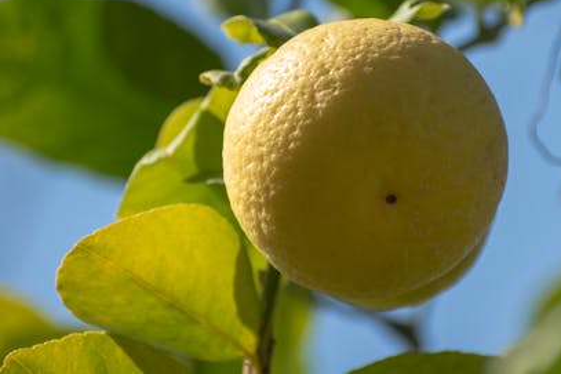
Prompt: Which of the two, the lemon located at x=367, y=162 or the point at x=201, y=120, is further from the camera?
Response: The point at x=201, y=120 is farther.

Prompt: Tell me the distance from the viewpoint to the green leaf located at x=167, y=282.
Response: The depth is 484 mm.

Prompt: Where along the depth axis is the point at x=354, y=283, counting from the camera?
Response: Its depth is about 449 mm.

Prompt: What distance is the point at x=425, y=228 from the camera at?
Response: 443 mm, roughly.

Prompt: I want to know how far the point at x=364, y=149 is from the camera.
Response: 432 mm.

